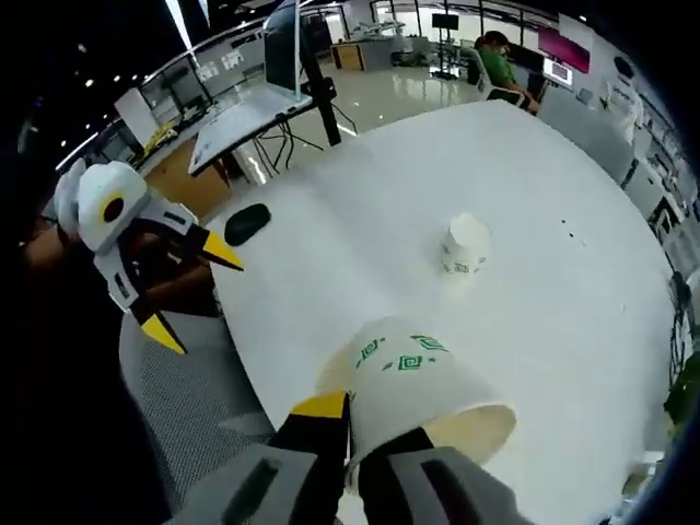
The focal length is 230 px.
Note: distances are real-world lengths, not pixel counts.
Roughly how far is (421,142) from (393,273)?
362mm

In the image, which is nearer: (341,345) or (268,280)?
(341,345)

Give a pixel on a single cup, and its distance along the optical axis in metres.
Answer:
[465, 243], 0.229 metres

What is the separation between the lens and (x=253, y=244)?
0.386m

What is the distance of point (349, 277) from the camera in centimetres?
32.5

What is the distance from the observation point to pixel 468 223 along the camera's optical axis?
239 millimetres

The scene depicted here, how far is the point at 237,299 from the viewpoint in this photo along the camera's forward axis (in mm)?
340

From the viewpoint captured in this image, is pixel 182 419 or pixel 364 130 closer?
pixel 182 419

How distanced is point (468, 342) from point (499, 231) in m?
0.198

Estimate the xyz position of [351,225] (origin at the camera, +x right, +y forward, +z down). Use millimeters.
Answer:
(-1, 367, -89)

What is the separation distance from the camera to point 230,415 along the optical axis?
0.250m

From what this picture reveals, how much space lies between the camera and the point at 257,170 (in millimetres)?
1768

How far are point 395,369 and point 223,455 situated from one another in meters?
0.284

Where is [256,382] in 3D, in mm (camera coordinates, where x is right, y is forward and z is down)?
(-132, 276, 140)

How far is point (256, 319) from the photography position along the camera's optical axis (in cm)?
31.8

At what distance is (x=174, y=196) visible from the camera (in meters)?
1.314

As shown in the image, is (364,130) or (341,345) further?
(364,130)

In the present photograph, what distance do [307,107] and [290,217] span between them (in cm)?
22.1
